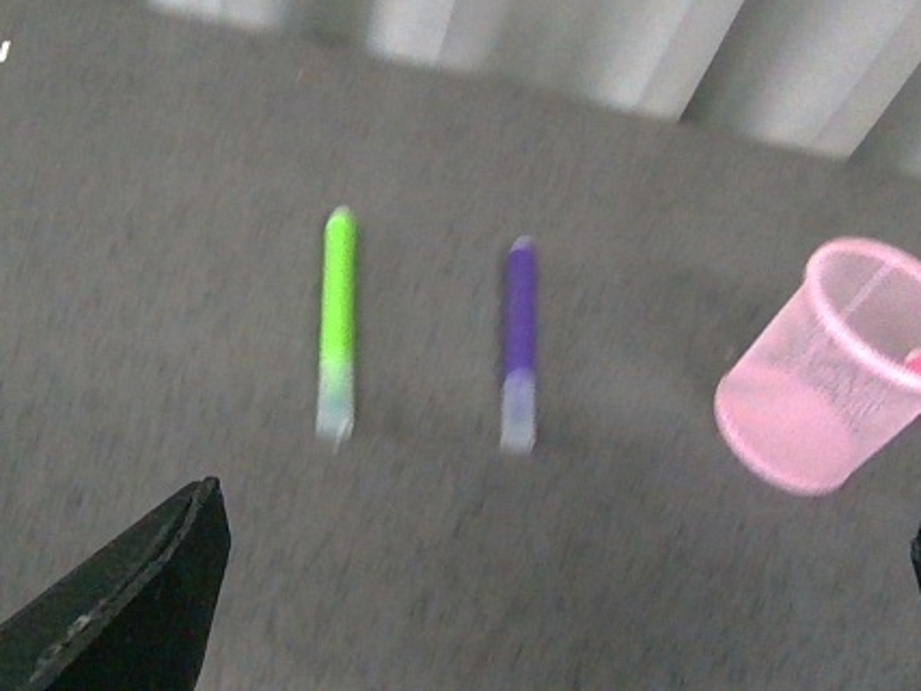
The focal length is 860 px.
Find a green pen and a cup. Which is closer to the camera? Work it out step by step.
Green pen: pixel (341, 232), depth ≈ 44.4 cm
Cup: pixel (825, 387), depth ≈ 38.3 cm
Comparison: 38.3 < 44.4
Closer to the camera: cup
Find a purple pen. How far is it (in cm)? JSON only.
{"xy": [518, 329], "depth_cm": 44.2}
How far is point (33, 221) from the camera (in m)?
0.401
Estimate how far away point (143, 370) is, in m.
0.364
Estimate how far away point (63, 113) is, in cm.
45.8
